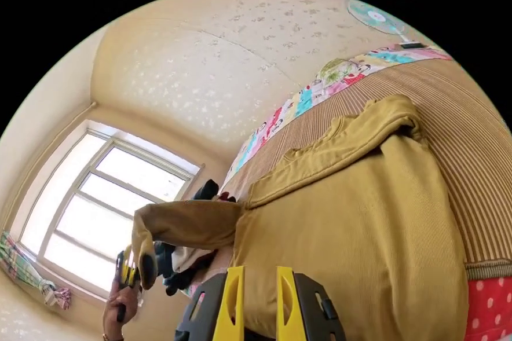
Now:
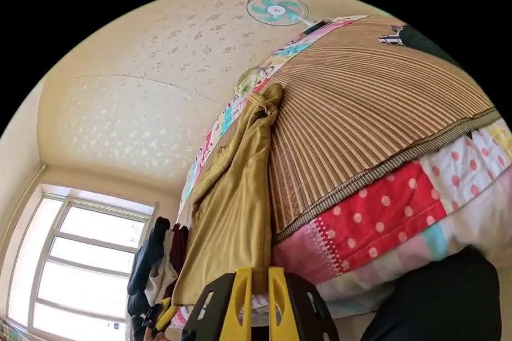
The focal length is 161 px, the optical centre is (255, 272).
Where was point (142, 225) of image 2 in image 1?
[182, 182]
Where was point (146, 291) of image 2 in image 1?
[173, 255]
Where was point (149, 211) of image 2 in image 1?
[193, 170]
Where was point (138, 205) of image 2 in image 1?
[184, 161]
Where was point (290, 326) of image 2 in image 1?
moved
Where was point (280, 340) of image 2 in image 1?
moved
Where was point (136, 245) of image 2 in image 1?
[170, 200]
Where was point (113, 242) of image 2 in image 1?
[148, 191]
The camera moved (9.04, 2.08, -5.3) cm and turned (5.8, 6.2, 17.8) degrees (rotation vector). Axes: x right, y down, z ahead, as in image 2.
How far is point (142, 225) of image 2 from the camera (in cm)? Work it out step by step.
Same point in image 1: (182, 182)
Lens distortion: too large to triangulate
Estimated depth ≈ 163.1 cm
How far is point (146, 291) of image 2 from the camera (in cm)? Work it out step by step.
Same point in image 1: (173, 255)
Lens distortion: too large to triangulate
Estimated depth ≈ 60.5 cm
